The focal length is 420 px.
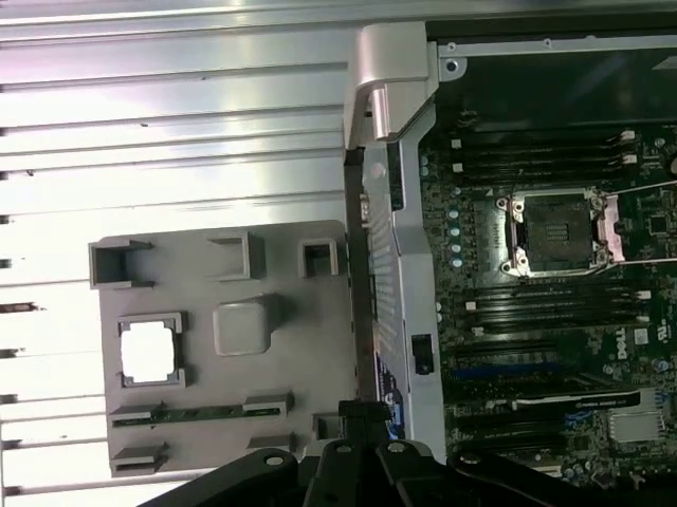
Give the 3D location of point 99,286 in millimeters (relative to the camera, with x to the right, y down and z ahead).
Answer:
(-187, 22, 326)

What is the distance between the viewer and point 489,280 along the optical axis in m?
0.360

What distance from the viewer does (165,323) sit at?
0.351m

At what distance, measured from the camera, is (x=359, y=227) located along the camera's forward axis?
14.10 inches

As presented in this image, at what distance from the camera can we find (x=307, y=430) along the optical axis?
0.362m

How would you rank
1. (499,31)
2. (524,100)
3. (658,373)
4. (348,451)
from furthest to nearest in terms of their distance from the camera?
(658,373), (524,100), (499,31), (348,451)

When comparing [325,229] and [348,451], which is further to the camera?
[325,229]

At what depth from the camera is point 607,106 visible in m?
0.322

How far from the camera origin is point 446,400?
0.301 m

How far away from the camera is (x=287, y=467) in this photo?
10.4 cm

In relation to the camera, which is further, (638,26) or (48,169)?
(48,169)

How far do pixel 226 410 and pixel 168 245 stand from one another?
151mm

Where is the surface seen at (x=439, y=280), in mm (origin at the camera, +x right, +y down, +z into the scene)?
(87, 19, 359)

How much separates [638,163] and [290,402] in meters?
0.373

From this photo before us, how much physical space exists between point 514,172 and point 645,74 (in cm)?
11.3

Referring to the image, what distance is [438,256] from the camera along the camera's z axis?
35.9cm

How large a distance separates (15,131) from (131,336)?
217mm
